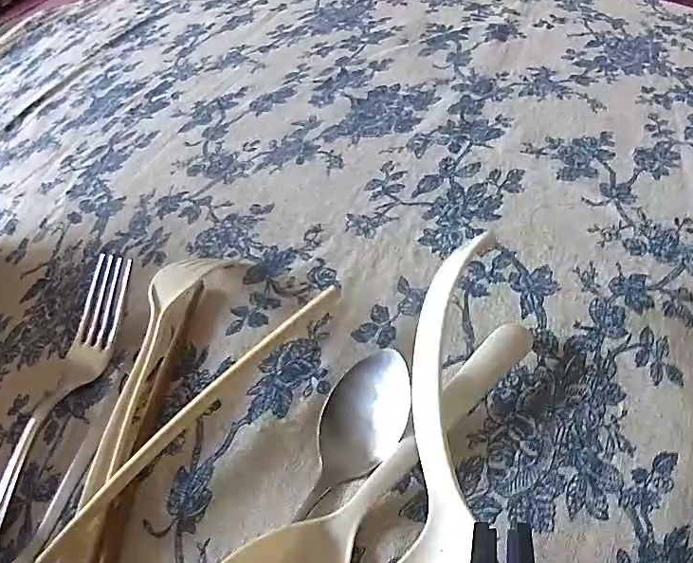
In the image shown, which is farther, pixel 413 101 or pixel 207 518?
pixel 413 101

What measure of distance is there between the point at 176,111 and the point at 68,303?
0.166 m

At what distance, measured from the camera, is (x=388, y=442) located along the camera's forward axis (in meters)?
0.182

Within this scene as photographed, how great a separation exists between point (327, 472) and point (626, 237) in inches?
6.33

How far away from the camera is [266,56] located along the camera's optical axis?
1.353 ft

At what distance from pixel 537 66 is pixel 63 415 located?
0.332 m

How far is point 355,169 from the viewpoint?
0.292 m

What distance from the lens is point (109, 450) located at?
201 mm

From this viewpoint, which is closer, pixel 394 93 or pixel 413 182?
pixel 413 182

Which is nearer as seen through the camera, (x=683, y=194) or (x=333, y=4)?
(x=683, y=194)

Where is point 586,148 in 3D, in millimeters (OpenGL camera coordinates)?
(120, 74, -283)

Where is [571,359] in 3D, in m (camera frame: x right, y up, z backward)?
(0.080, -0.027, -0.197)

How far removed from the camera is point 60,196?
336mm

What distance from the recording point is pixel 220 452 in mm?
196

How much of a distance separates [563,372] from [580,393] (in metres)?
0.010

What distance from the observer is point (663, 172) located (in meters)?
0.263

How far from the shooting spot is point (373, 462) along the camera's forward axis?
181 millimetres

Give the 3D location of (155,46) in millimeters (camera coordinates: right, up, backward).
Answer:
(-182, 215, -483)

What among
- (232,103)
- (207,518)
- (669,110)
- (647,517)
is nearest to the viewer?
(647,517)

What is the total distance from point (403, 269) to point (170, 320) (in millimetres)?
97

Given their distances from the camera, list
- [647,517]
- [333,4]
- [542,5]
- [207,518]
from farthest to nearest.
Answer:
[333,4] > [542,5] > [207,518] > [647,517]

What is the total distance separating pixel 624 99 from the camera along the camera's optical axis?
1.033 feet

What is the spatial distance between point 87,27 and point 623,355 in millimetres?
670
